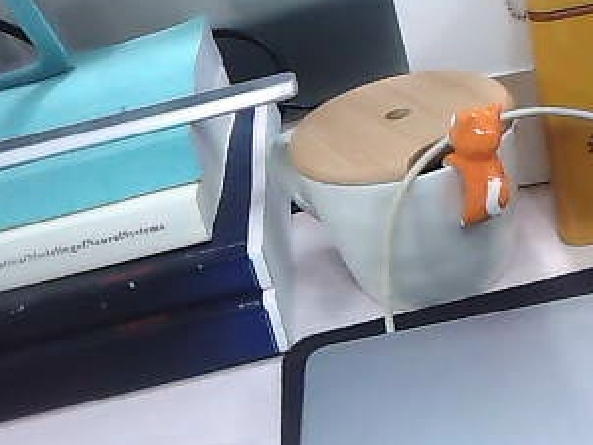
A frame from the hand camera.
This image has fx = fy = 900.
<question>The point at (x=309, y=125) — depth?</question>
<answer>419 mm, roughly.</answer>
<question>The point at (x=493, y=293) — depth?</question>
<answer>395 mm, roughly.</answer>
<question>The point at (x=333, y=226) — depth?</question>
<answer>398 mm, roughly.</answer>
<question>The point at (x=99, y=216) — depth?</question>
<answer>415 mm, roughly.</answer>
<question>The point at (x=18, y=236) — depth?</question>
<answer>420 mm, roughly.</answer>
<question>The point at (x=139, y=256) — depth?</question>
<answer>416 mm, roughly.</answer>
